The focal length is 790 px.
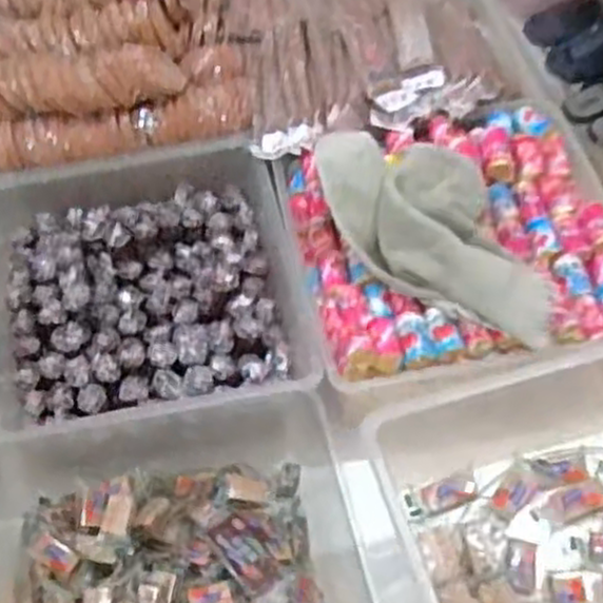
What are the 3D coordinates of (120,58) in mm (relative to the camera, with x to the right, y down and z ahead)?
(-175, -233, 759)

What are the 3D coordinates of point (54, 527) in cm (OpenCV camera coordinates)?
(-21.7, 19.9, 65.8)

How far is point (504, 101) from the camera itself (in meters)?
0.827

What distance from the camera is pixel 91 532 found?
657 millimetres

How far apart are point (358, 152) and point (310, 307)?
142mm

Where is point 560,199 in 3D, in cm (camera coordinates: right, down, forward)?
(23.3, -9.1, 76.9)

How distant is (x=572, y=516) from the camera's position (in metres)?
0.610

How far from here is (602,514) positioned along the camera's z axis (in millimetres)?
620

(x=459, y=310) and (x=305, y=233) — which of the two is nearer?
(x=459, y=310)

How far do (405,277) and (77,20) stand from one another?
0.412 meters

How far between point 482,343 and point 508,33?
1.177 meters

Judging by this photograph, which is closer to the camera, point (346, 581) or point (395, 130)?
point (346, 581)

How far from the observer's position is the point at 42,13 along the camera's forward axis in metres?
0.785

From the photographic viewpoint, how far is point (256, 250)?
0.803 metres

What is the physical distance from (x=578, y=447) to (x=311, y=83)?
0.418 metres

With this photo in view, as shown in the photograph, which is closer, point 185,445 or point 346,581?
point 346,581

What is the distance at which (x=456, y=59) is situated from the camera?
2.637 feet

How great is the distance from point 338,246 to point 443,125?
0.167 m

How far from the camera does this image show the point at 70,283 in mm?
763

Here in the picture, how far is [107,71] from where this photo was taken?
0.750m

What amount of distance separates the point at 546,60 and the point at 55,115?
4.021ft
